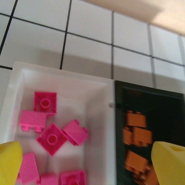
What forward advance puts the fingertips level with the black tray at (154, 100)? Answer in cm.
about 13.2 cm
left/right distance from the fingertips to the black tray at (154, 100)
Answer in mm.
104 mm to the right
